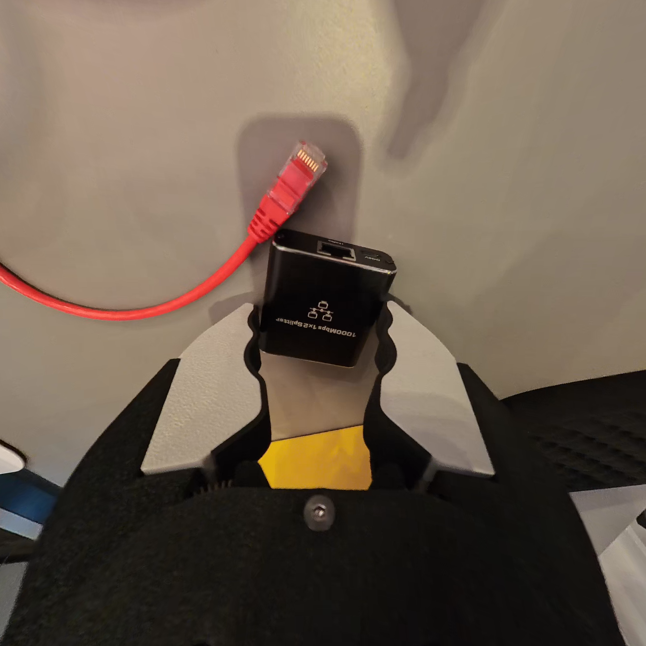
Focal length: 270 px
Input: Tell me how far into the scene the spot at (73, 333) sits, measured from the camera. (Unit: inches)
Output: ~6.2 in
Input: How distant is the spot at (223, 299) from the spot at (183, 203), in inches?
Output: ~1.9 in
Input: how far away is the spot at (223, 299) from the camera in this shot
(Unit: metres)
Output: ~0.142 m
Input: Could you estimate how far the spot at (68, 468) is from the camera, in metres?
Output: ~0.255 m
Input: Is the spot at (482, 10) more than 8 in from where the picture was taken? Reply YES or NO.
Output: NO
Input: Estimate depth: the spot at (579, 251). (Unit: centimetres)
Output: ~12.5 cm
